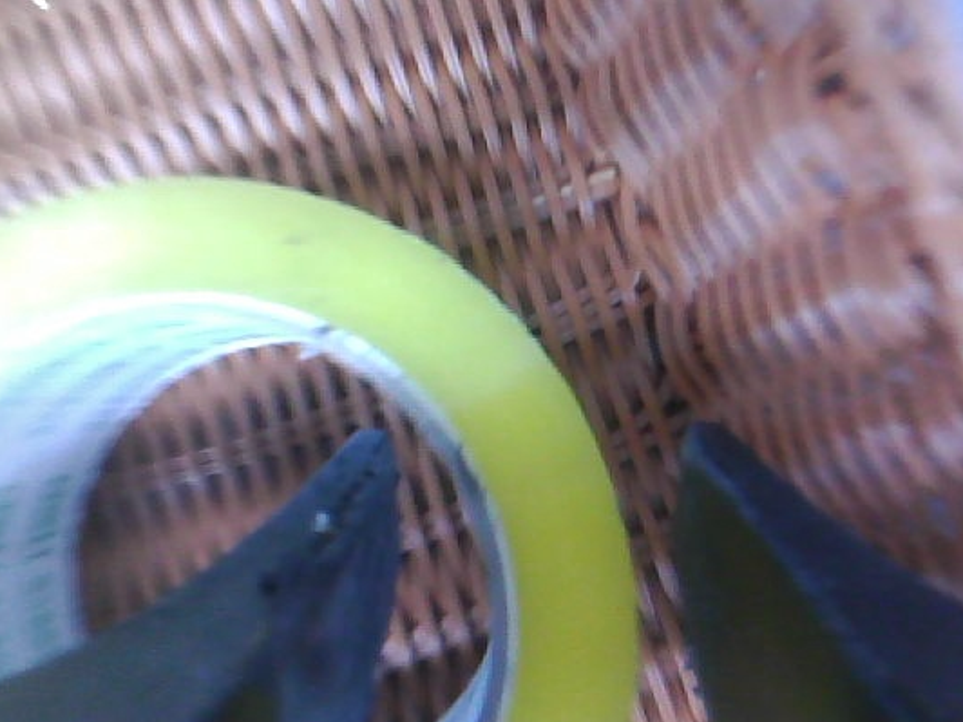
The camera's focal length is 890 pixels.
(1) As seen in the frame, should the brown wicker basket located at [674, 107] be carried up or down to reach the tape located at [95, 297]?
Solution: down
(2) Would you say the tape located at [95, 297] sits to the left of the gripper?
Solution: yep
(3) Is the brown wicker basket located at [674, 107] to the left of the tool center point of the end effector?
Solution: nope
